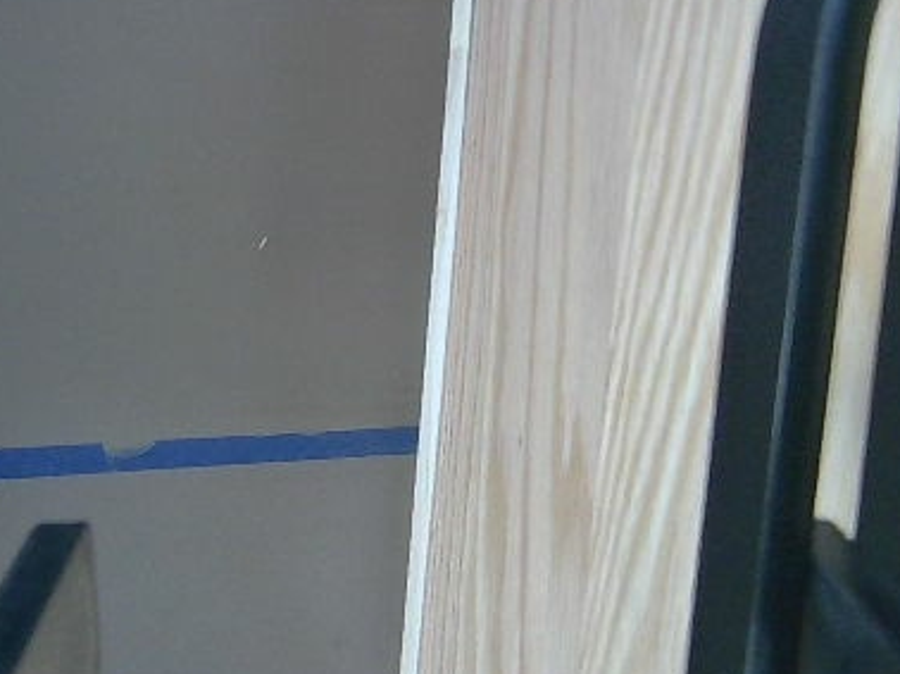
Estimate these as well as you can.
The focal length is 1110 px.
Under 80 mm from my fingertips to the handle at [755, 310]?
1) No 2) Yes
2
